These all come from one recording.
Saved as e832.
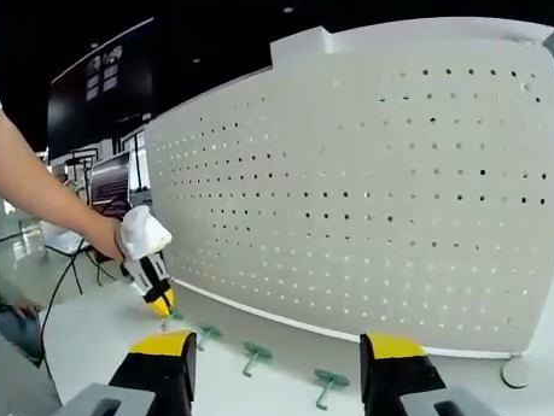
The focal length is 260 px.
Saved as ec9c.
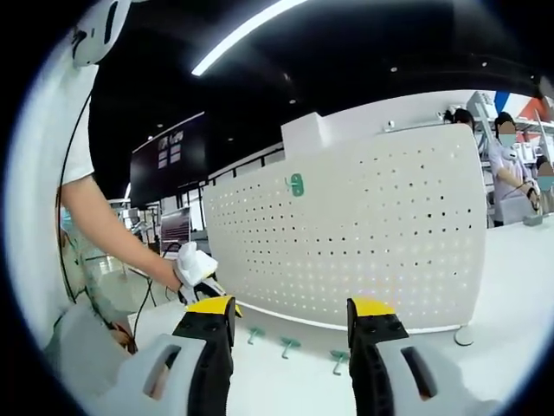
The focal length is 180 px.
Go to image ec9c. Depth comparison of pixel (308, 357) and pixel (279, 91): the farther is pixel (279, 91).
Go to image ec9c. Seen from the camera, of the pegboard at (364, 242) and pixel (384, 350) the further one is the pegboard at (364, 242).
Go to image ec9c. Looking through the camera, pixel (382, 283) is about 27.6 cm away.
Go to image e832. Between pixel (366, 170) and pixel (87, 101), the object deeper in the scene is pixel (87, 101).
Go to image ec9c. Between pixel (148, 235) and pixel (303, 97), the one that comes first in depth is pixel (303, 97).
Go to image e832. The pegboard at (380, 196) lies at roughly 26.1 cm from the camera.
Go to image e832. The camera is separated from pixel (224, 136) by 36.9 cm.
